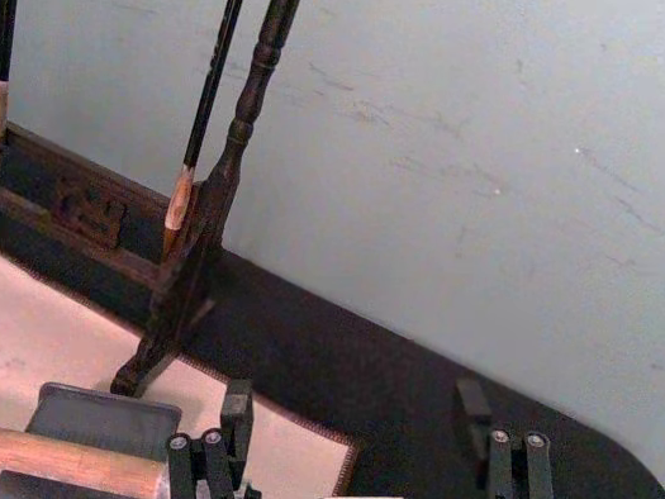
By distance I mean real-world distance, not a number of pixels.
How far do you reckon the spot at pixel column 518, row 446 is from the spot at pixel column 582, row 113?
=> Approximately 29.8 cm.
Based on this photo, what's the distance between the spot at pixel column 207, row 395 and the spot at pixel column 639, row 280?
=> Looks like 33.6 cm.
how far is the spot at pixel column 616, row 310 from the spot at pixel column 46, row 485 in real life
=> Somewhere around 40.4 cm.
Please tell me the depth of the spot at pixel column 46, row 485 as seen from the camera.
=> That's 18.8 cm.
